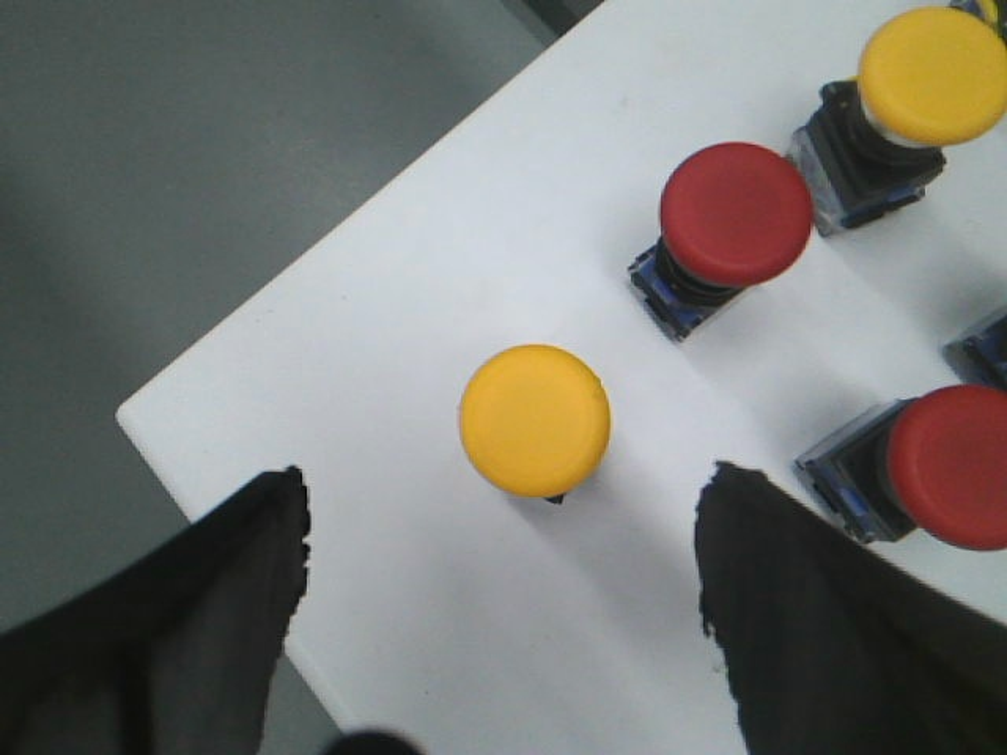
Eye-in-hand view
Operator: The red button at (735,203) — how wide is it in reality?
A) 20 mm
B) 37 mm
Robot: B) 37 mm
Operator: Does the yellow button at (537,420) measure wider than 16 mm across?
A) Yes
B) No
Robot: A) Yes
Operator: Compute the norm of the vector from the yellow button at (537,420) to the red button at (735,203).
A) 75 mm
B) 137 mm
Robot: A) 75 mm
